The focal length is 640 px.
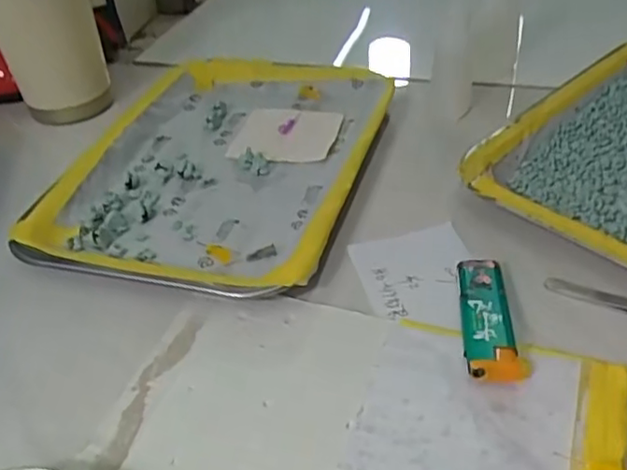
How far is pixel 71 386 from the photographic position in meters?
0.31

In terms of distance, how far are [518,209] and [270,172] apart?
0.17 m

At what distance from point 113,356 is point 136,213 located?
0.379 ft

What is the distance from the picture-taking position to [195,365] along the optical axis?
30.7 cm

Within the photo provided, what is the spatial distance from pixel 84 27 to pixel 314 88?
182mm

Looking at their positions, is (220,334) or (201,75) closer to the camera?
(220,334)

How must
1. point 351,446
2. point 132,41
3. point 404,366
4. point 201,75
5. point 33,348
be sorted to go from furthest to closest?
1. point 132,41
2. point 201,75
3. point 33,348
4. point 404,366
5. point 351,446

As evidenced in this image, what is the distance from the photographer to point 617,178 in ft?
1.28

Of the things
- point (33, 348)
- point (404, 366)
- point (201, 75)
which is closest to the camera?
point (404, 366)

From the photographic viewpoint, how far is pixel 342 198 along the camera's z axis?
0.38 metres

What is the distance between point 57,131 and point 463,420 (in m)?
0.40

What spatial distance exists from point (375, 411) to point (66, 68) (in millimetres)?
378

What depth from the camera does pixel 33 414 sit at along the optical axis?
29.7 centimetres

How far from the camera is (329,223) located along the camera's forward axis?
0.35 metres

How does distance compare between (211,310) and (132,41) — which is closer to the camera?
(211,310)

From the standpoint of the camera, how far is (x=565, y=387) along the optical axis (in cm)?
27.7

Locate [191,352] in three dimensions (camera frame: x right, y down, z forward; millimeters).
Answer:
(-60, 58, 314)

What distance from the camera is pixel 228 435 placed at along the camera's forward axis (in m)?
0.28

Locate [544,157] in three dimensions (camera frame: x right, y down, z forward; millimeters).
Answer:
(149, -50, 412)

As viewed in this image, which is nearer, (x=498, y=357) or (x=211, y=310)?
(x=498, y=357)

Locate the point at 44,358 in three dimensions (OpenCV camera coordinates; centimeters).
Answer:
(-13.5, 6.2, 32.2)

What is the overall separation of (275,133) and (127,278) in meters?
0.18

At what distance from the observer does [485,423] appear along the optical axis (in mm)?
266
